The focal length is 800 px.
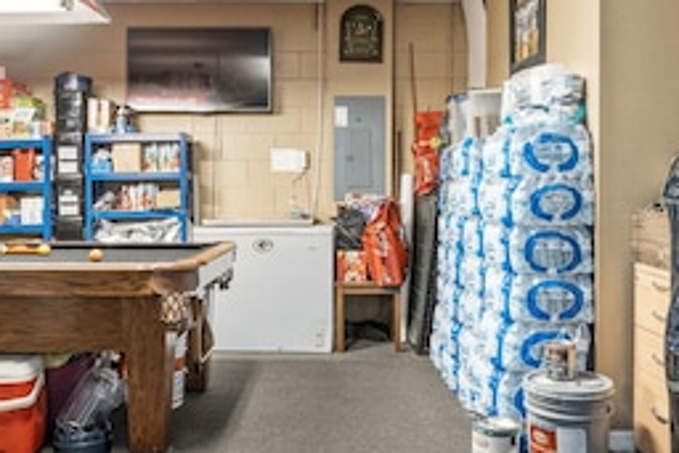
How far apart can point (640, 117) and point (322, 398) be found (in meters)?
2.10

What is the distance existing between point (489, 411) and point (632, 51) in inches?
63.3

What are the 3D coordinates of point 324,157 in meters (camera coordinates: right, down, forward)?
(-0.12, -0.56, 6.25)

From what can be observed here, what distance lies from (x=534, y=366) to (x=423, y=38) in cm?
356

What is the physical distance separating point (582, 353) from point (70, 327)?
201 centimetres

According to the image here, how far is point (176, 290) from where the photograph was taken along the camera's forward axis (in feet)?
9.94

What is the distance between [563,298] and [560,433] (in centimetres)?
66

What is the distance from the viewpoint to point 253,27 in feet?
20.1

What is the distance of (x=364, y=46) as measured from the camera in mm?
6140

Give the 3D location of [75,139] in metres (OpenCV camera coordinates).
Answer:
(-1.97, -0.67, 5.89)

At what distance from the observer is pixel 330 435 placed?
3.53m

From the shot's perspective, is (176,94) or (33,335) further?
(176,94)

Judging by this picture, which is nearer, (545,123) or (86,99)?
(545,123)

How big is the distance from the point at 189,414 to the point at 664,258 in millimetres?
2233

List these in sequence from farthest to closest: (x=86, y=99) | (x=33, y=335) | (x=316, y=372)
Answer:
(x=86, y=99) > (x=316, y=372) > (x=33, y=335)

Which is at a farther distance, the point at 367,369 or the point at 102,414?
the point at 367,369

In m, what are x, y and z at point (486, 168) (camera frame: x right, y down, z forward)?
(0.69, -0.28, 3.75)

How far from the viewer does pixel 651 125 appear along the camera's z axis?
10.4ft

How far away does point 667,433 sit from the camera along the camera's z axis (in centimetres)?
284

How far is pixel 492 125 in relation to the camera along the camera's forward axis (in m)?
4.42

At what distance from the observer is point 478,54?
5686mm

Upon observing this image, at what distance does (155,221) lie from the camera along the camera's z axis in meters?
5.96

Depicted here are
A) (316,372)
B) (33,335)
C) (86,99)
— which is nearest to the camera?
(33,335)
